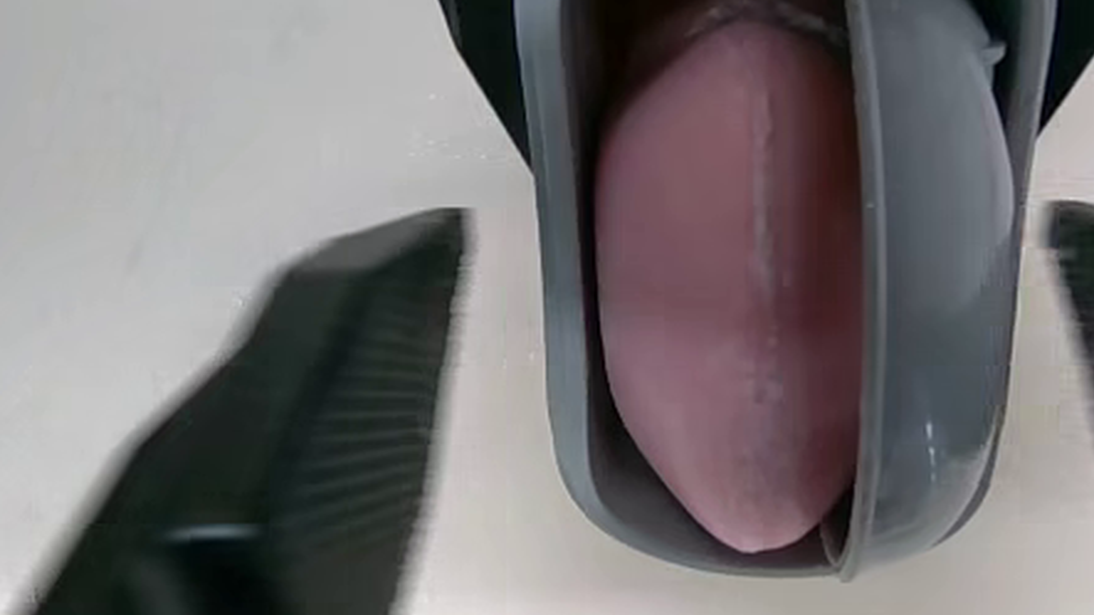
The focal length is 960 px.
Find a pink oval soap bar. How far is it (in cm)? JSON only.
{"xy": [705, 295], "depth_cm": 7.1}
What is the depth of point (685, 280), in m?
0.07
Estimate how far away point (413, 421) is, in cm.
7.8
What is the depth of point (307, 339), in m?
0.07
